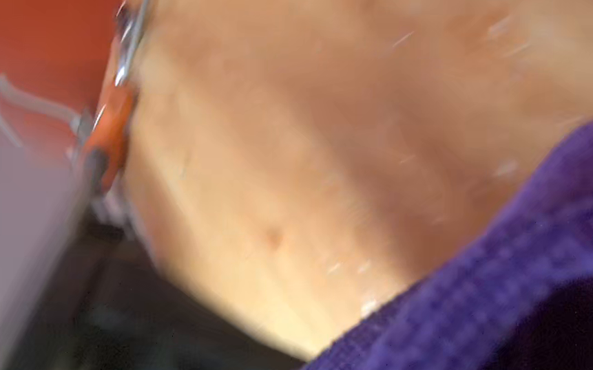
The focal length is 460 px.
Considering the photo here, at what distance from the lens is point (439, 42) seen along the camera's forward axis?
22.1cm

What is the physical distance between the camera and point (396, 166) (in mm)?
234

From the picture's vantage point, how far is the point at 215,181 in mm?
384

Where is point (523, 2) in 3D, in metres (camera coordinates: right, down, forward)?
(0.094, -0.070, 0.187)

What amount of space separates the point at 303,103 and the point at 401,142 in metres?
0.087

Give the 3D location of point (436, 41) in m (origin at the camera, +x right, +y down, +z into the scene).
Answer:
(0.068, -0.063, 0.222)

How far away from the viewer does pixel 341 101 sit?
0.272 m

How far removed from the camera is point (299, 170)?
298 millimetres

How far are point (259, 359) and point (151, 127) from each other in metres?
0.401

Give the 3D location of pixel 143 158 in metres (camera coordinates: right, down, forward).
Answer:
(-0.144, -0.020, 0.505)

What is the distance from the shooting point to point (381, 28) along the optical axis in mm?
253

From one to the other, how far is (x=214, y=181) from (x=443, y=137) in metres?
0.216

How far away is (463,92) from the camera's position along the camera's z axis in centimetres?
20.7

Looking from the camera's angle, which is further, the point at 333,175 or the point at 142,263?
the point at 333,175

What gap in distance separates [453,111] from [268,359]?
0.139 m

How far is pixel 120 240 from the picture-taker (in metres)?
0.128

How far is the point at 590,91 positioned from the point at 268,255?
215 millimetres

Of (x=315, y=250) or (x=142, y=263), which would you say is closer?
(x=142, y=263)

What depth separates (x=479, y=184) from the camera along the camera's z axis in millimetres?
194

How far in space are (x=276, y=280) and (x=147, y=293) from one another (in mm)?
190
